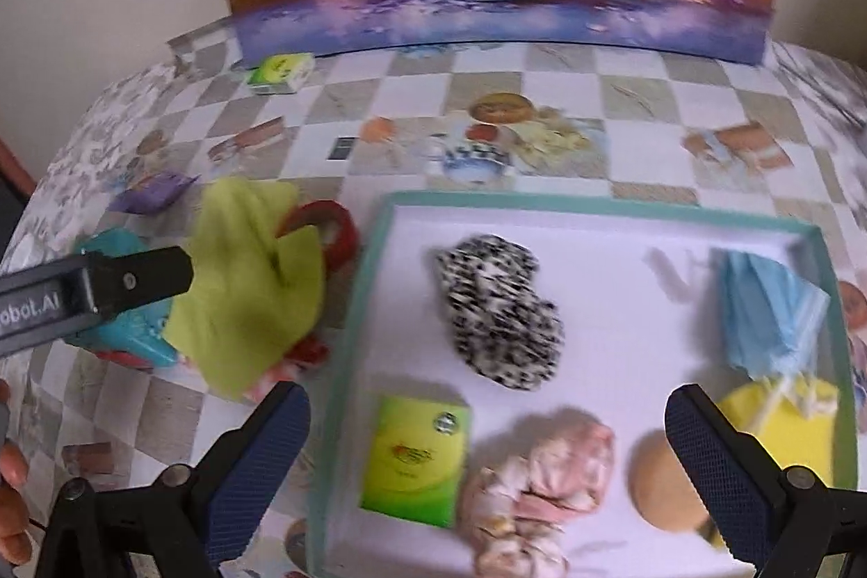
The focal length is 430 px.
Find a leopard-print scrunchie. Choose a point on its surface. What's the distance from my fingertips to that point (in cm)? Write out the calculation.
Where the fingertips would meet: at (487, 377), depth ~ 12.9 cm
Leopard-print scrunchie: at (497, 311), depth ~ 21.2 cm
Ahead = object depth - fingertip depth = 21.2 - 12.9 = 8.3 cm
Right of the fingertips ~ 0.6 cm
Down from the fingertips ~ -1.1 cm
Total distance = sqrt(ahead**2 + right**2 + down**2) = sqrt(8.3**2 + 0.6**2 + (-1.1)**2) = 8.4 cm
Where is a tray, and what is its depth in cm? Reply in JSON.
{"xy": [351, 395], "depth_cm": 23.0}
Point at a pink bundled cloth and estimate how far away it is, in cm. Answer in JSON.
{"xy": [538, 500], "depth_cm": 17.7}
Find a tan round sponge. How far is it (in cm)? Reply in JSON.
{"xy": [667, 485], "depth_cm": 18.0}
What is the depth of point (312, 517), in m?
0.177
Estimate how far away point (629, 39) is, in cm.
36.8
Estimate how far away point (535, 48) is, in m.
0.383
